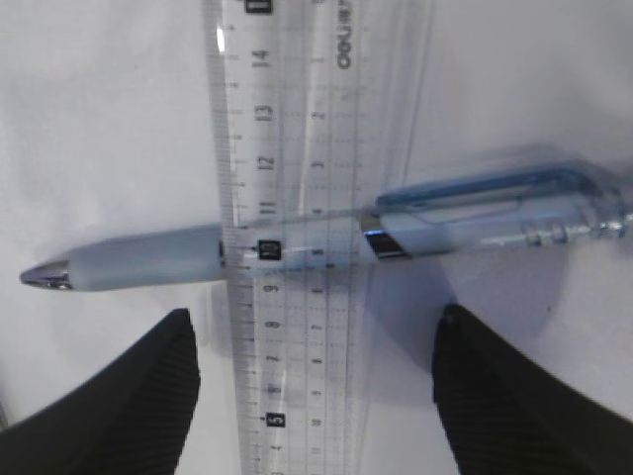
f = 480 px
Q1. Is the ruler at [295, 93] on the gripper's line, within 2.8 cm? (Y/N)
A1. N.

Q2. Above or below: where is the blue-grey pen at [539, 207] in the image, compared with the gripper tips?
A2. Above.

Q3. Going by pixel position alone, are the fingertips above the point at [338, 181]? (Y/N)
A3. N.

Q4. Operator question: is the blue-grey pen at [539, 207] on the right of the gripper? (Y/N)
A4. Y.

